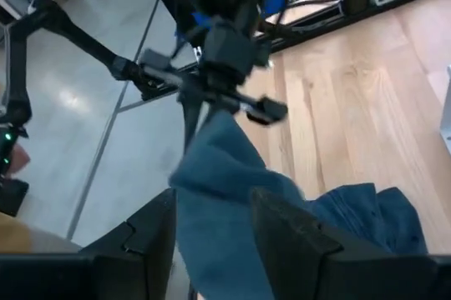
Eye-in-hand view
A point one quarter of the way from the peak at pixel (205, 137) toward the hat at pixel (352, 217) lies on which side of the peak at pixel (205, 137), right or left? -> right
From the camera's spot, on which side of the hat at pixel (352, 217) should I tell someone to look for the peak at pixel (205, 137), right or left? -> left
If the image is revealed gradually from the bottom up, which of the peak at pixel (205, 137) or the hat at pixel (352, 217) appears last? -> the peak
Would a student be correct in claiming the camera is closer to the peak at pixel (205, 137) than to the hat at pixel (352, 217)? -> yes
